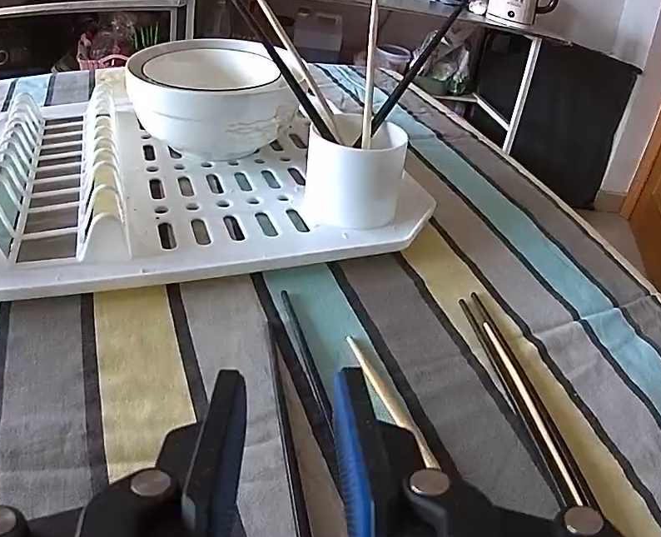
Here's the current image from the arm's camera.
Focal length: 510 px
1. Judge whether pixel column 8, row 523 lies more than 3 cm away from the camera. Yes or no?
yes
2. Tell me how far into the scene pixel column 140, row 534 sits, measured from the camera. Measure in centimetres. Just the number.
6.6
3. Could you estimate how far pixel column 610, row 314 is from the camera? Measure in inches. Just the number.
13.6
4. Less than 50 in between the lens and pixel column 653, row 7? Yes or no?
no
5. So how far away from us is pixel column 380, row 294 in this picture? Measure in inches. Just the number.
12.7
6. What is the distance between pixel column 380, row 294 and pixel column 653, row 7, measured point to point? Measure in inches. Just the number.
82.6
